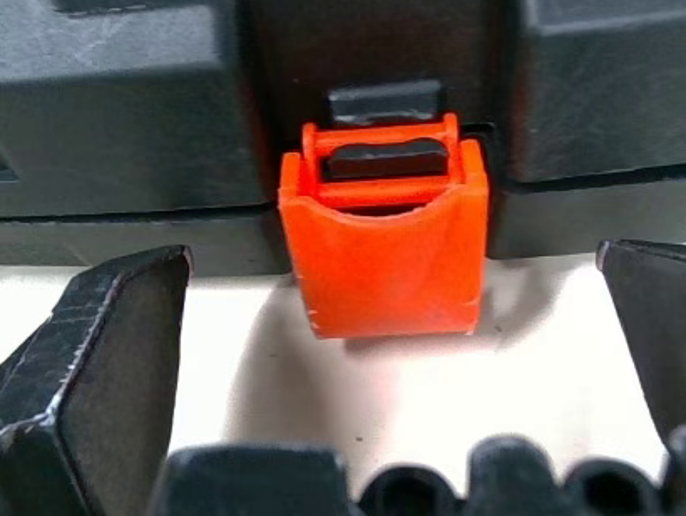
[request] What's the actual width across the latch? Say it as you would aloud.
[reply] one inch
[request] Distance of the latch from the lens? Say it as you would aloud.
[reply] three inches
